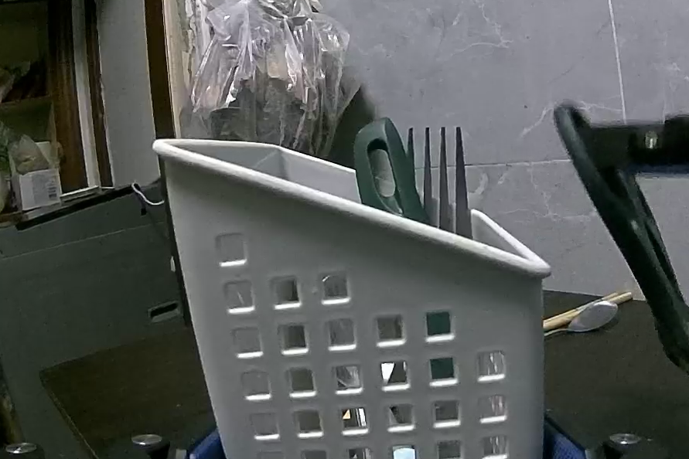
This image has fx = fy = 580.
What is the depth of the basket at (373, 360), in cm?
11.5
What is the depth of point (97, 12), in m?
1.61
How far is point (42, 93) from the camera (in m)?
1.68
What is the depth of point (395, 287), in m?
0.11
